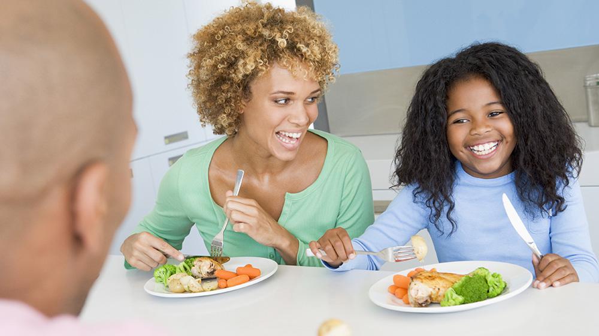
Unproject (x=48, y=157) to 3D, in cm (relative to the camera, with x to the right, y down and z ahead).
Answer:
(-9, 0, 24)

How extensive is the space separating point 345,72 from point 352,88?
8cm

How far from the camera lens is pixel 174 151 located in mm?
3441

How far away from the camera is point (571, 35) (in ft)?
8.39

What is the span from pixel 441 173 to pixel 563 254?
355 millimetres

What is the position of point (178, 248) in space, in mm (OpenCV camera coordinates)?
(-361, 239, 1935)

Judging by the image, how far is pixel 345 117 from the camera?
3.29 metres

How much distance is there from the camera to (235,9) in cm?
178

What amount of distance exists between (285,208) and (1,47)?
1466 millimetres

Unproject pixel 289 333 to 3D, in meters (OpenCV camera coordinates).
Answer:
(-0.02, 0.27, 1.05)

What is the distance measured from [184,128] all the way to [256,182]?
6.04 ft

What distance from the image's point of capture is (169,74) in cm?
343

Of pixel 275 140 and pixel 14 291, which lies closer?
pixel 14 291

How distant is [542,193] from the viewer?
1531mm

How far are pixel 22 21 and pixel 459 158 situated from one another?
145 cm

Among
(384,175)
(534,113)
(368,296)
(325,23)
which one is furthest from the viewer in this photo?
(384,175)

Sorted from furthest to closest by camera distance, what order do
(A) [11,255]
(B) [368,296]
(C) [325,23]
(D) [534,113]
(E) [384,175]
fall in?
1. (E) [384,175]
2. (C) [325,23]
3. (D) [534,113]
4. (B) [368,296]
5. (A) [11,255]

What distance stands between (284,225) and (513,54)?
0.71 metres

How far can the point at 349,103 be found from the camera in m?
3.25

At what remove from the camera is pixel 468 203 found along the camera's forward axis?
64.0 inches

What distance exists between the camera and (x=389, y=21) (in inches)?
118

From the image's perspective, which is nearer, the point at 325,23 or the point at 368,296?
the point at 368,296

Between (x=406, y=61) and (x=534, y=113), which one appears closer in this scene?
(x=534, y=113)
